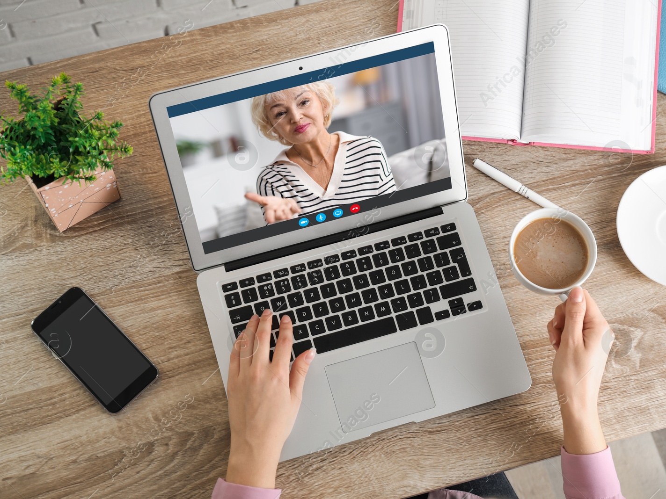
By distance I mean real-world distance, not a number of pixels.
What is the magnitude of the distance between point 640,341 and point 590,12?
1.86 feet

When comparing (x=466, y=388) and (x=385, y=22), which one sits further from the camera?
(x=385, y=22)

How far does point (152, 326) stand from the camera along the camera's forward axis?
0.76 meters

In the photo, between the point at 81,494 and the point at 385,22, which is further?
the point at 385,22

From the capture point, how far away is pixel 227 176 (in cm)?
69

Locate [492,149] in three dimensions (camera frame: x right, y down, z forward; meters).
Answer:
(0.29, -0.18, 0.81)

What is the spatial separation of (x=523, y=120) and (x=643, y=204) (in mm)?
243

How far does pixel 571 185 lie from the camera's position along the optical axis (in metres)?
0.79

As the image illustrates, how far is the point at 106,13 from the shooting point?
158 cm

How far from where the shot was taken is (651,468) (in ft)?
4.31

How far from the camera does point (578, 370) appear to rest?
0.67m

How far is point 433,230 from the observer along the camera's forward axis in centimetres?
74

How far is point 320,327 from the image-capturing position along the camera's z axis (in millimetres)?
714

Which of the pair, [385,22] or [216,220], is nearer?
[216,220]

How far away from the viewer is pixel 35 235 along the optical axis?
2.59ft

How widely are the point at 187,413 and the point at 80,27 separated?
1493mm

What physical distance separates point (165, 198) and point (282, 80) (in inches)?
11.9

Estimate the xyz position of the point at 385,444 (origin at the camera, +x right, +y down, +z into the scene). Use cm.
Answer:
(8, 31, 70)

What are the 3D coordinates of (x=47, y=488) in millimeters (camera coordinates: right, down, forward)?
(-448, 376, 707)

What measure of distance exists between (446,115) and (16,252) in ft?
2.51

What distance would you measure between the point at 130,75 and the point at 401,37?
1.65ft
